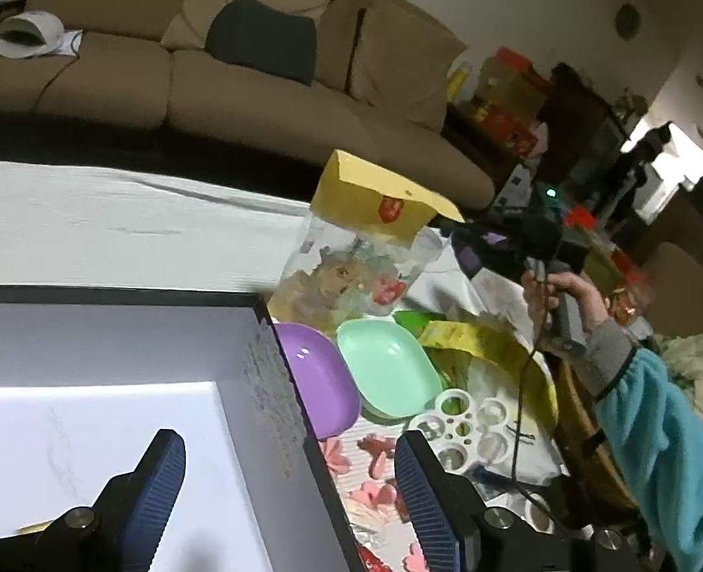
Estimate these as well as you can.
[request] What depth would a depth sensor at the camera report for the white palette tray seen at 470,427 (cm)? A rough figure will do.
[reply] About 40 cm
[request] What is the Euclidean distance between the mint dish seen at 388,371 and the yellow envelope seen at 377,196 (cm)? A rough figure will do.
[reply] About 22 cm
[request] How far does the white cloth seen at 107,222 lie from the point of view of this shot (cm)? A rough figure will do.
[reply] About 40 cm
[request] Could you tell me how far apart the brown sofa seen at 225,101 and the jar seen at 358,262 really are (cm)? A rough figure will do.
[reply] About 75 cm
[request] Are the camera and the purple dish seen at 315,379 separated by more than 20 cm? (Y/N)
[reply] Y
[request] From this vantage point, how far off is the yellow envelope seen at 377,196 (cm)? A rough figure will do.
[reply] About 34 cm
